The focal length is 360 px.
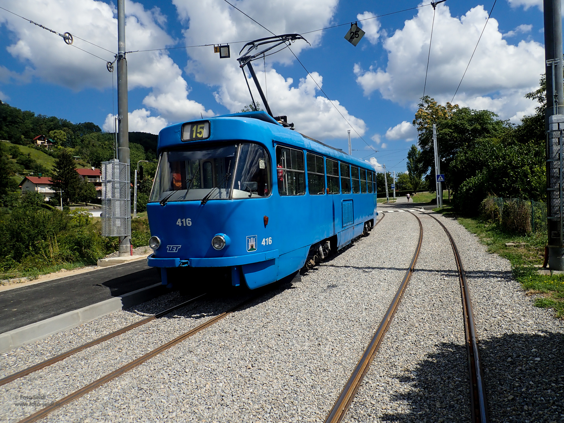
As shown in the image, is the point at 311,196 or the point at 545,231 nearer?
the point at 311,196

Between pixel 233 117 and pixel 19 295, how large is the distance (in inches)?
211

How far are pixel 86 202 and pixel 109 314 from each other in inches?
3209

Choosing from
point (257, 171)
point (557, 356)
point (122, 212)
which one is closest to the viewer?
point (557, 356)

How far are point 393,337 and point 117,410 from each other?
3.18 metres

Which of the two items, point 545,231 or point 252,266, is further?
point 545,231

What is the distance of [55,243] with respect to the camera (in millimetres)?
10320

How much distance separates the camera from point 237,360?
4.05 metres

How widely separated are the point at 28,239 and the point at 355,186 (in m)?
9.61

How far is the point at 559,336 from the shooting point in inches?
167

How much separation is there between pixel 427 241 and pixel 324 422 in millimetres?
10444

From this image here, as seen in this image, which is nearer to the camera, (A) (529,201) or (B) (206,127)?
(B) (206,127)

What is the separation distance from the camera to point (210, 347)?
4.42 meters

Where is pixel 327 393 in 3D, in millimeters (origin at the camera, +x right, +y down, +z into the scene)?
(427, 1702, 3369)

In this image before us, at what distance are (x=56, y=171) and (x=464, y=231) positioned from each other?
80.5 m

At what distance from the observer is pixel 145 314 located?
584cm

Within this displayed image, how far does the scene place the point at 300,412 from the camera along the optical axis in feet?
10.1

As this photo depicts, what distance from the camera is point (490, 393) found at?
128 inches

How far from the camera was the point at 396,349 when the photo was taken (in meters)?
4.21

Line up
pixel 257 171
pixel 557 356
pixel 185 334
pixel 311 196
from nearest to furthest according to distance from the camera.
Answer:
1. pixel 557 356
2. pixel 185 334
3. pixel 257 171
4. pixel 311 196

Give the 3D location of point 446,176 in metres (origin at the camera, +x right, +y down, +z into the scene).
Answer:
(15.25, -3.22, 33.44)

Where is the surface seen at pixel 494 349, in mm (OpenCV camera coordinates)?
(2406, 1566, 4086)

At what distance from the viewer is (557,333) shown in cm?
433
